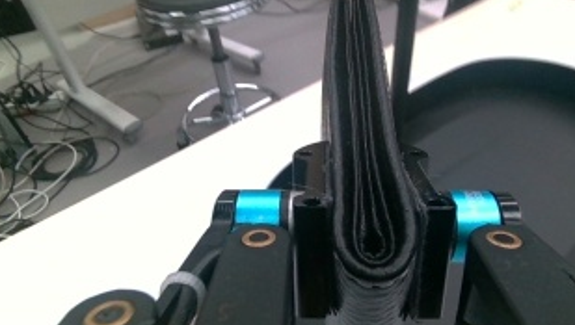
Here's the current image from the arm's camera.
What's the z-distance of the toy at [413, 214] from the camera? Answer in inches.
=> No toy in this image.
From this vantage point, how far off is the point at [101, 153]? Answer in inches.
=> About 54.1 inches.
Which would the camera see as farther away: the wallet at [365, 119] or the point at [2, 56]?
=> The point at [2, 56].
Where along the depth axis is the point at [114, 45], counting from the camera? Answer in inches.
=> About 78.8 inches.
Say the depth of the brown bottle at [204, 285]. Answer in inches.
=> Not in this picture.
